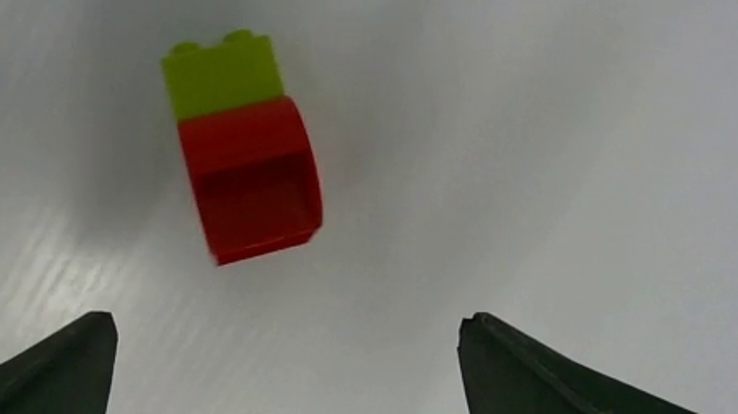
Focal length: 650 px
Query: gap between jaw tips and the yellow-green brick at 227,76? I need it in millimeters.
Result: Estimated at 77 millimeters.
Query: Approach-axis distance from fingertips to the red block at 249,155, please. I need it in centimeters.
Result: Looks like 4.3 centimeters.
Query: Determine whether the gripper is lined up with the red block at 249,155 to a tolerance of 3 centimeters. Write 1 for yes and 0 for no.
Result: 1
